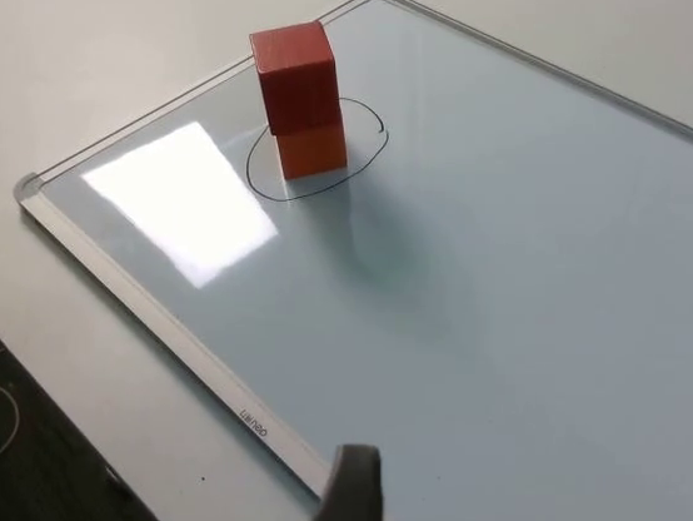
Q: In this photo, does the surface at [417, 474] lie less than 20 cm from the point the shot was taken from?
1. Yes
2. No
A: 2. No
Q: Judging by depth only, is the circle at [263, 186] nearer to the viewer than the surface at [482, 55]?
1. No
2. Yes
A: 2. Yes
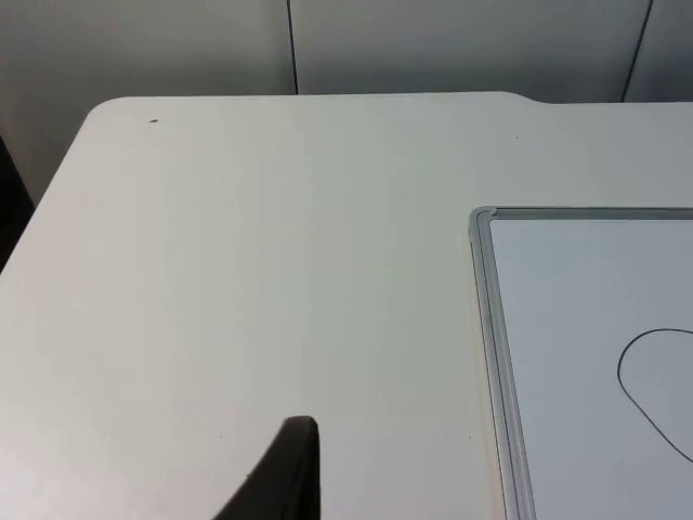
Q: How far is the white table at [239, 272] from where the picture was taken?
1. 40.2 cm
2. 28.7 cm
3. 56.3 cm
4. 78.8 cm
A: 3. 56.3 cm
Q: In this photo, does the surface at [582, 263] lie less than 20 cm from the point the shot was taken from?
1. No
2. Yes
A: 1. No
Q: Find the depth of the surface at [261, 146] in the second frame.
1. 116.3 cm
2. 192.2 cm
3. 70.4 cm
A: 3. 70.4 cm
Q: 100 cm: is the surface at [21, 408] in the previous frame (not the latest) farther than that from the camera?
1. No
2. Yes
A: 2. Yes
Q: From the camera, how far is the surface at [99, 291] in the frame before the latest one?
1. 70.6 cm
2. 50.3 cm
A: 2. 50.3 cm
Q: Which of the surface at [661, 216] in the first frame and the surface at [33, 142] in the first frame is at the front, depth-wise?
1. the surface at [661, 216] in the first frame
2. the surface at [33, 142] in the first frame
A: 1. the surface at [661, 216] in the first frame
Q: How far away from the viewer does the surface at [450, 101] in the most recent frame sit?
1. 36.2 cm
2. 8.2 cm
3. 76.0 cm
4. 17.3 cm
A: 3. 76.0 cm
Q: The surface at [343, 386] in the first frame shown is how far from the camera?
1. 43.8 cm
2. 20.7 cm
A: 1. 43.8 cm
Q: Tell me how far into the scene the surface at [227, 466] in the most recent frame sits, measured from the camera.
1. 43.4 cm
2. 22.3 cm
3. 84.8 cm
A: 1. 43.4 cm
